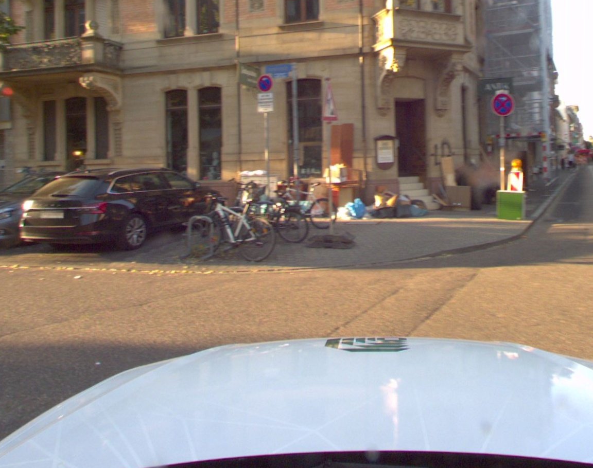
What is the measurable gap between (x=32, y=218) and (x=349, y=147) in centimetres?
787

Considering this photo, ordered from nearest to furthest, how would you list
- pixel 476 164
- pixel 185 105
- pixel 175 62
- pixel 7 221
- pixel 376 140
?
pixel 7 221 → pixel 376 140 → pixel 175 62 → pixel 476 164 → pixel 185 105

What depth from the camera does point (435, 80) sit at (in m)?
14.0

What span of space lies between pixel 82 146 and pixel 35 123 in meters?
1.71

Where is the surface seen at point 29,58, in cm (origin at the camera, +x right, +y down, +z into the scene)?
(-842, -560, 1647)

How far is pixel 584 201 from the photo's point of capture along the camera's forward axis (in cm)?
1607

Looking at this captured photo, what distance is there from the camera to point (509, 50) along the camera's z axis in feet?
58.2

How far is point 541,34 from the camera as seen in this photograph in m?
17.2

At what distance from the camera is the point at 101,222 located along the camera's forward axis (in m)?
9.11

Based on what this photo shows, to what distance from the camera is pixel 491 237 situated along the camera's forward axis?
357 inches

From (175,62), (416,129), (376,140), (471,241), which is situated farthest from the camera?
(175,62)

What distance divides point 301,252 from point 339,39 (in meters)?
7.62

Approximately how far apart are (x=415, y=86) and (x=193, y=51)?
7.04 m

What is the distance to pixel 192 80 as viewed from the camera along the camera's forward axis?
15.6 metres

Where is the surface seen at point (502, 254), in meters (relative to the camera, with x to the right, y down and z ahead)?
(3.35, 0.33, 7.88)

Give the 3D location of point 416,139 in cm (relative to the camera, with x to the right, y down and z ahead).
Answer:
(377, -288, 1499)

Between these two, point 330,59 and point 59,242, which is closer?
point 59,242

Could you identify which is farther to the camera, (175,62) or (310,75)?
(175,62)

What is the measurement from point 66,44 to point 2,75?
100 inches

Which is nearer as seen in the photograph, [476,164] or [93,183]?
[93,183]

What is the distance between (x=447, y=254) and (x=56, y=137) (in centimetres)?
1478

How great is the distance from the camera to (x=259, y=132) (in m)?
14.9

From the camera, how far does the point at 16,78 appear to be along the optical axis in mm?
16899
